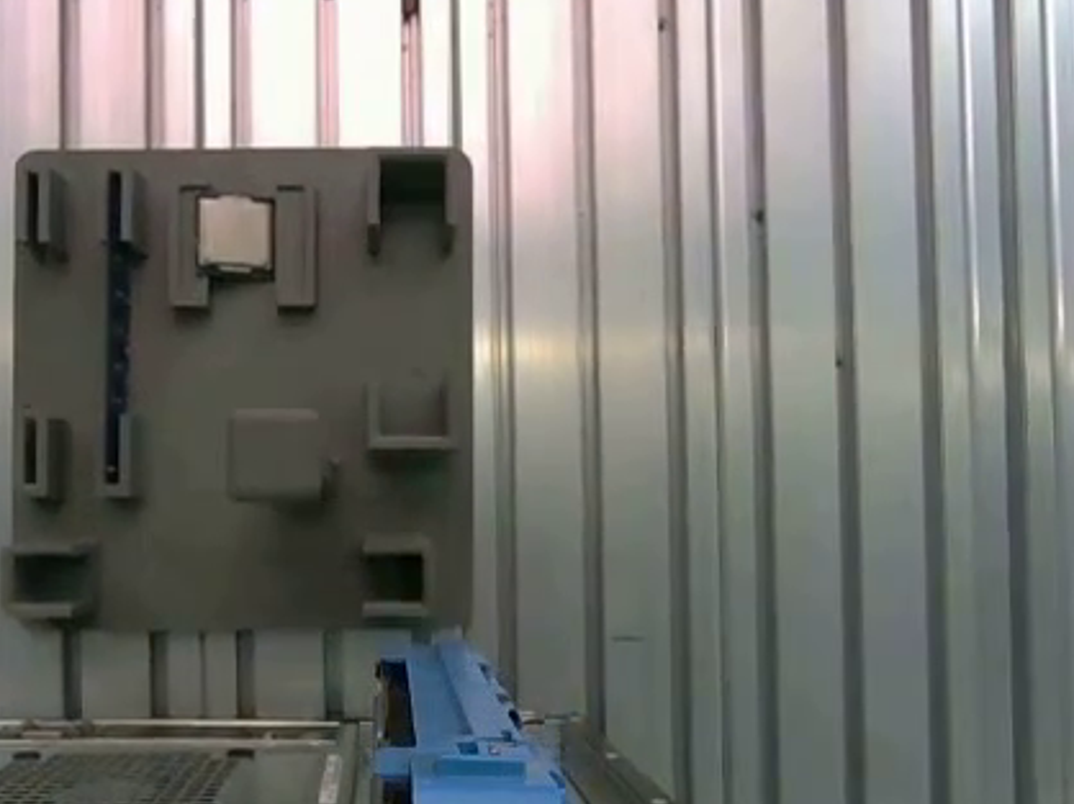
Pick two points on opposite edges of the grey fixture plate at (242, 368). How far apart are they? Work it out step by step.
Real size ≈ 21.5 cm
Edges: (237, 152), (237, 628)
Apparent size = 628 - 152 = 476 px
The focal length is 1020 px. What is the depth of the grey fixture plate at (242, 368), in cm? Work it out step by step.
Depth = focal length · real size / apparent size = 1020 · 21.5 / 476 = 46.1 cm
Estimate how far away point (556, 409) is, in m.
0.470
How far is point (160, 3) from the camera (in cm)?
47.7
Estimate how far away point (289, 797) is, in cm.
32.7
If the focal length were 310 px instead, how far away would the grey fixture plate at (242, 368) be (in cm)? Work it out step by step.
Depth = focal length · real size / apparent size = 310 · 21.5 / 476 = 14.0 cm
